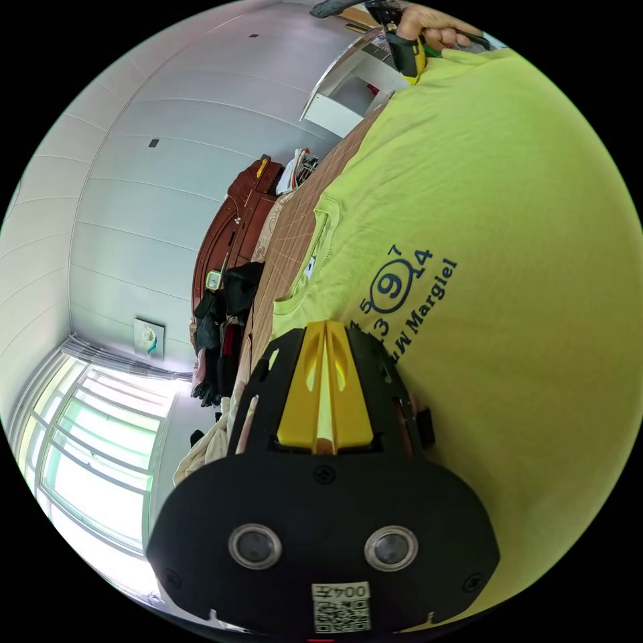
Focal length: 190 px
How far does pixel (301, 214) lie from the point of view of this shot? About 47.9cm
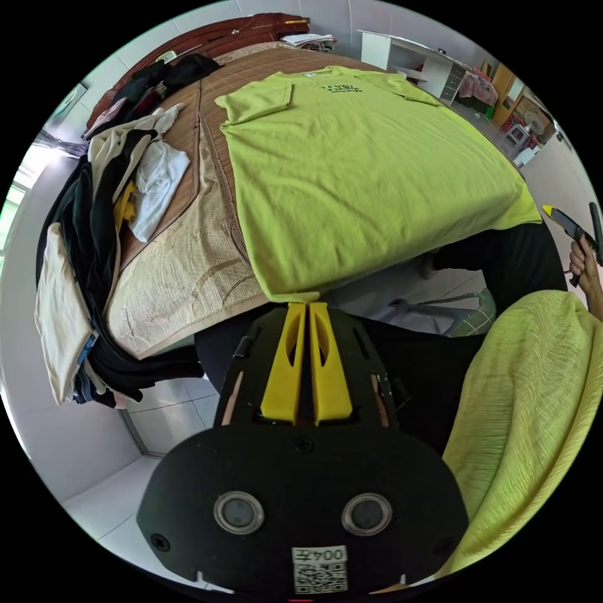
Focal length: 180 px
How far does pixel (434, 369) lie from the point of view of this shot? About 14.0cm
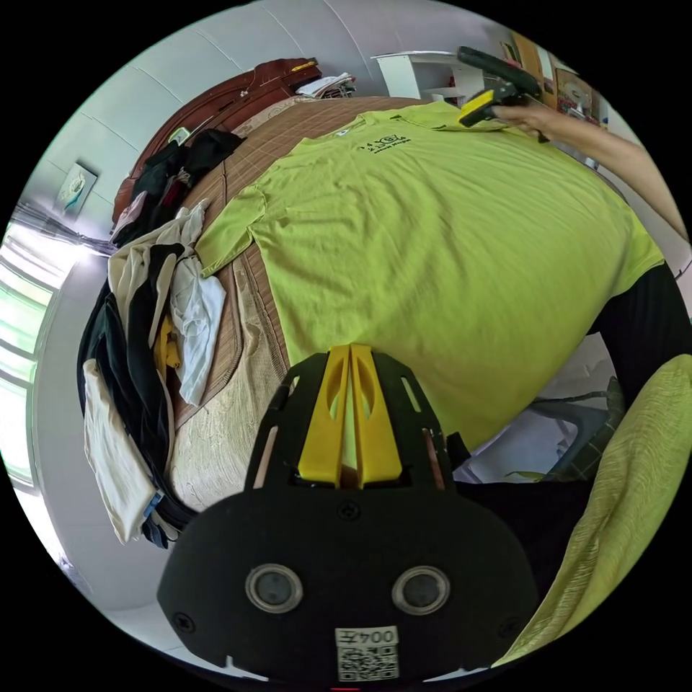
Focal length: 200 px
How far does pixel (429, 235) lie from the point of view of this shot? About 18.5cm
